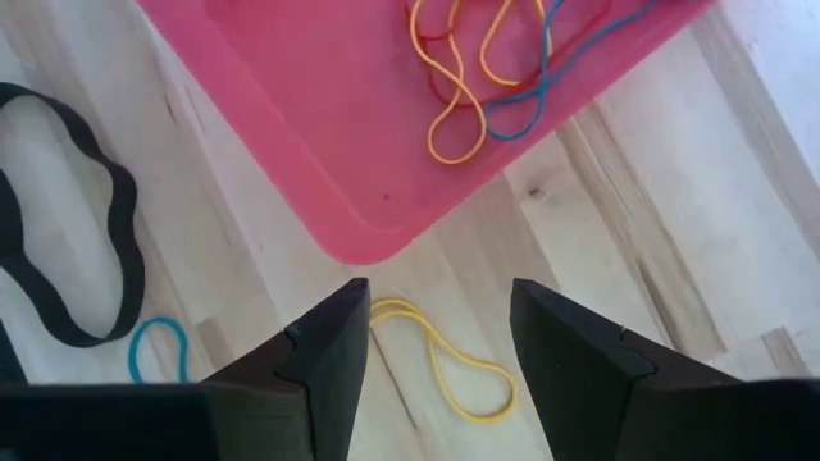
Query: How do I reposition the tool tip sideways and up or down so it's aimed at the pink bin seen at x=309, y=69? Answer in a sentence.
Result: Correction is 6.1 centimeters left and 5.7 centimeters up.
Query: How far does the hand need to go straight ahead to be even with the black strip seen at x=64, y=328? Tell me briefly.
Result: 8.7 centimeters ahead.
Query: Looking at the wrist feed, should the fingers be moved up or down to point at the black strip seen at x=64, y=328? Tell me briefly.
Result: Needs to go down.
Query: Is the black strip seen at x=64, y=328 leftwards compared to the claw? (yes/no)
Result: yes
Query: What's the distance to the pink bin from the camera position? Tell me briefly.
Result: 21.4 centimeters.
